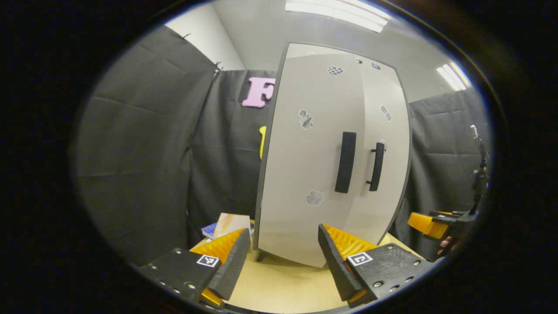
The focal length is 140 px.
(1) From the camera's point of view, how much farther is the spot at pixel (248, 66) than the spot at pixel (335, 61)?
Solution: Roughly 1727 millimeters.
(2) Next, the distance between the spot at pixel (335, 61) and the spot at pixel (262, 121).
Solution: Roughly 679 millimeters.
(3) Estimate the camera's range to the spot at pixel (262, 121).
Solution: Roughly 939 millimeters.
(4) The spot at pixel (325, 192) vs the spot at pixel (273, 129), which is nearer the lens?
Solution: The spot at pixel (325, 192).
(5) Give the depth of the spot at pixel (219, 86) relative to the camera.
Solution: Roughly 931 millimeters.
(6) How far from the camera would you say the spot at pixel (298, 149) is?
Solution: Roughly 399 millimeters.
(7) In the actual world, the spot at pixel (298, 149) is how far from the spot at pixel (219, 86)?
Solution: Roughly 1000 millimeters.
